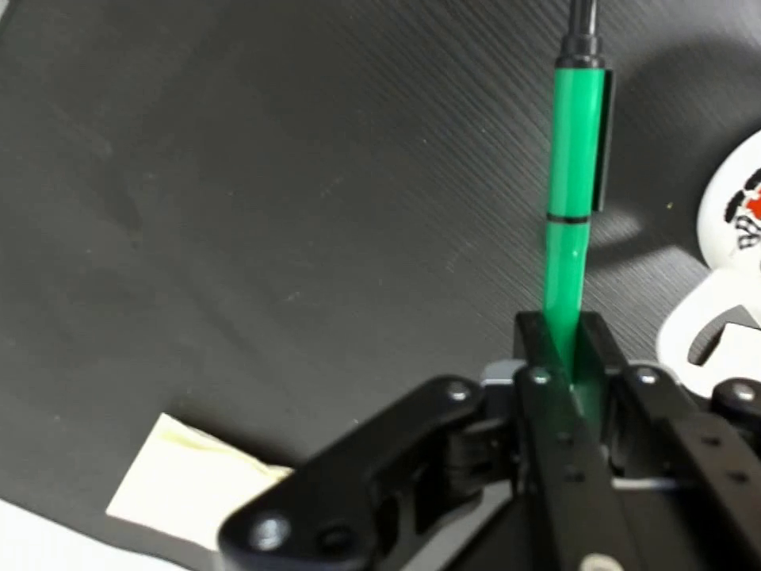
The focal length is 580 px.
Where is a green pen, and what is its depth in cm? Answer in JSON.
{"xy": [579, 97], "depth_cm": 13.5}
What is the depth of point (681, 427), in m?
0.102
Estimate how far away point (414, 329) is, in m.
0.329
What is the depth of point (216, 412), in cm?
37.0
